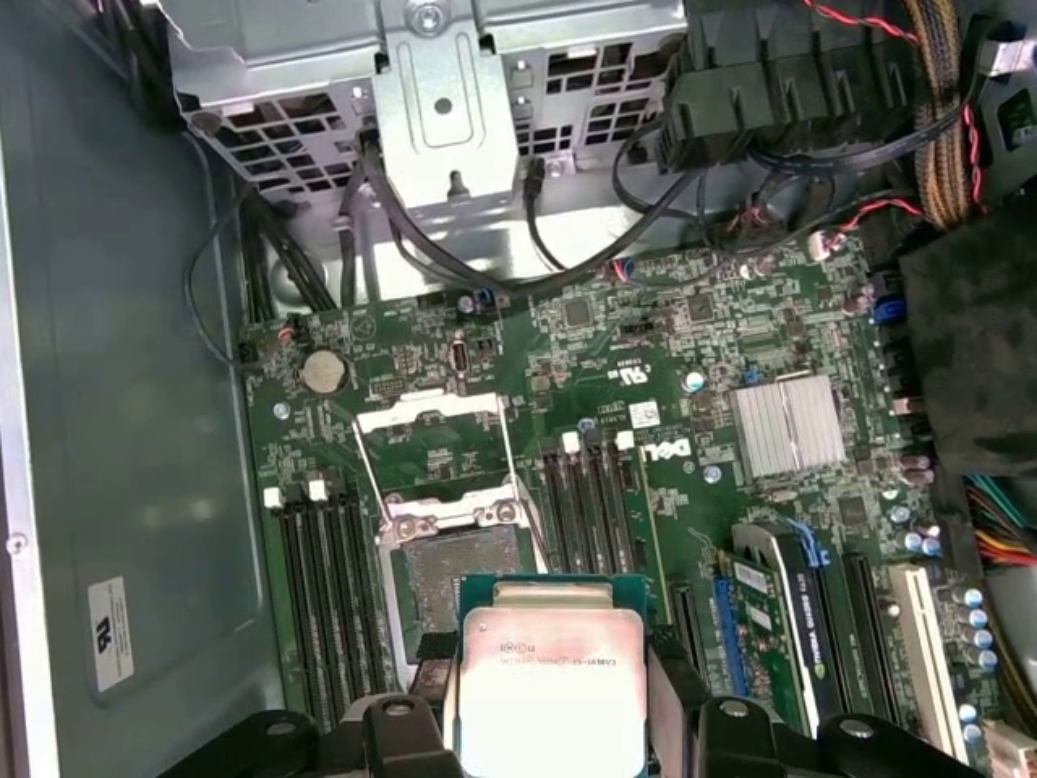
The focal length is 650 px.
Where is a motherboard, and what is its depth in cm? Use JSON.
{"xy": [710, 438], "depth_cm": 30.1}
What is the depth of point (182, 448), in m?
0.245
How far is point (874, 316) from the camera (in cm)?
30.5
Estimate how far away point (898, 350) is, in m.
0.298
